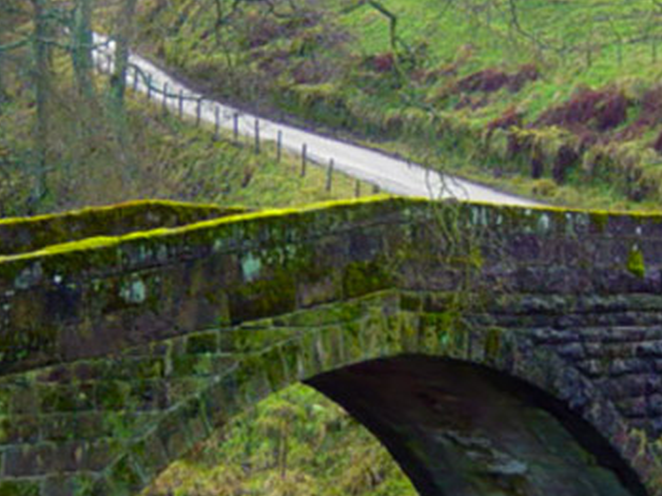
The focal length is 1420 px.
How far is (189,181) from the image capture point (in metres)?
25.2

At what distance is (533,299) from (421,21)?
23.1 meters

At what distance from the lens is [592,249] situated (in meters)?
11.1

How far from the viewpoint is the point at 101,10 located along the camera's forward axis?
2013 centimetres

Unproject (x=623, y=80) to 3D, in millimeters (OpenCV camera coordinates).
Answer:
(5217, -2991, 25141)

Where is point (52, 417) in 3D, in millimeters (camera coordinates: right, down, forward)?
(-1456, 886, 7501)

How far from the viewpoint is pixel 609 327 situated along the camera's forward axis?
1124 cm

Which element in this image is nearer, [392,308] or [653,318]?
[392,308]

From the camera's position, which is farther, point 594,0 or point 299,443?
point 594,0

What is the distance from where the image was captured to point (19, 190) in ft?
71.6

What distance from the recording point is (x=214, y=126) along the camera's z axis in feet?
91.6

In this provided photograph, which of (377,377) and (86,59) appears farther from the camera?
(86,59)

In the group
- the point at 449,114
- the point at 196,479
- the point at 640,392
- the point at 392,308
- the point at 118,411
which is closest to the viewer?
the point at 118,411

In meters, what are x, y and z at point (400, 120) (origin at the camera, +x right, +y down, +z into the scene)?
(1.38, -2.53, 28.16)

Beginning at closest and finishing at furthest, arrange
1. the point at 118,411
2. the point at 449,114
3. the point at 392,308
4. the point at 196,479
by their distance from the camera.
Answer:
the point at 118,411 → the point at 392,308 → the point at 196,479 → the point at 449,114

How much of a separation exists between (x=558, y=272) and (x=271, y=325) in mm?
3137

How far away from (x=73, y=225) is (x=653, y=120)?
1480cm

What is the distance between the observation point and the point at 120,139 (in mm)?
18839

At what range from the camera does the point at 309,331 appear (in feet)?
28.8

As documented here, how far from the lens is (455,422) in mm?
12306

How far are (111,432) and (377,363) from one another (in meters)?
3.54

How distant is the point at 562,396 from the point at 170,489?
7293 millimetres

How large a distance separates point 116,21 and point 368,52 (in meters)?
13.4
